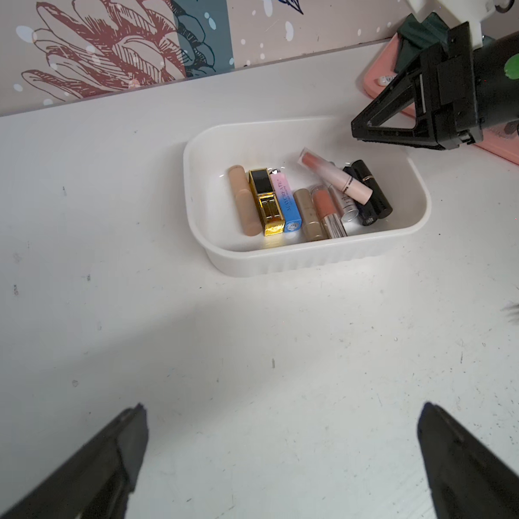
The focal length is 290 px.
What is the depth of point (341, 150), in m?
0.375
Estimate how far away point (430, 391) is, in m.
0.273
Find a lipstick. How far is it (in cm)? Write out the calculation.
Position in the image: (309, 159)
Edges: (300, 155), (368, 198)
Size in the image = √((368 - 300)² + (198 - 155)²) = 80 px
Physical size ≈ 9.4 cm
Depth = focal length · physical size / size in the image = 290 · 9.4 / 80 = 34.1 cm
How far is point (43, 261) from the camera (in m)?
0.295
